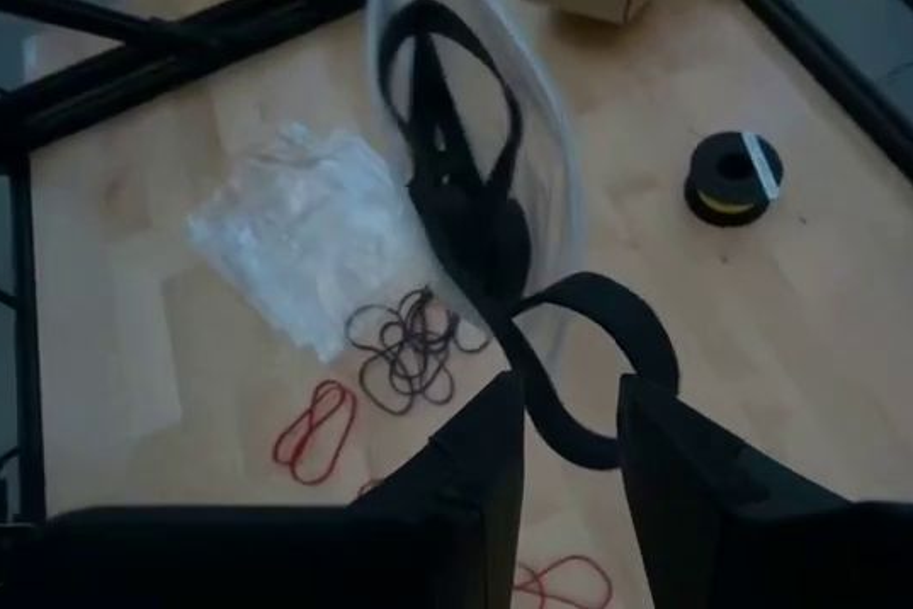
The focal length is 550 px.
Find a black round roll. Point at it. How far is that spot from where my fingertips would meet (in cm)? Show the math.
Where the fingertips would meet: at (566, 399), depth ≈ 10.9 cm
Black round roll: at (735, 176), depth ≈ 42.4 cm
Forward = object depth − fingertip depth = 42.4 − 10.9 = 31.5 cm
Right of the fingertips ≈ 16.1 cm
Down from the fingertips ≈ -11.8 cm
Total distance = √(forward² + right² + down²) = √(31.5² + 16.1² + (-11.8)²) = 37.3 cm
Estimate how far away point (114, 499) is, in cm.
41.5
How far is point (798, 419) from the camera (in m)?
0.373
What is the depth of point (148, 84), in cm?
57.2
